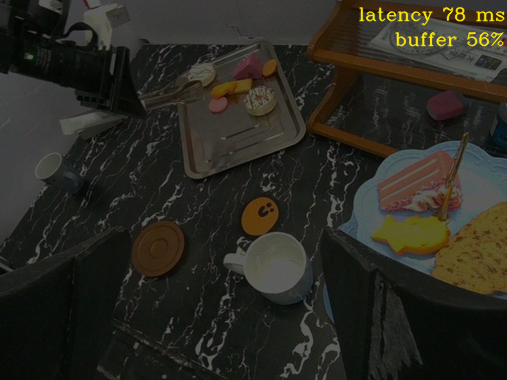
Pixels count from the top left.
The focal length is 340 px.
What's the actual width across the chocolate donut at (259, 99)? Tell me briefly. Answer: About 6.9 cm, judging by the image.
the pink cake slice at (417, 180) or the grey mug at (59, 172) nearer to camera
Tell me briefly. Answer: The pink cake slice is closer.
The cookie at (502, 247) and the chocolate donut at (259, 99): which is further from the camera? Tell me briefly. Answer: I'd go with the chocolate donut.
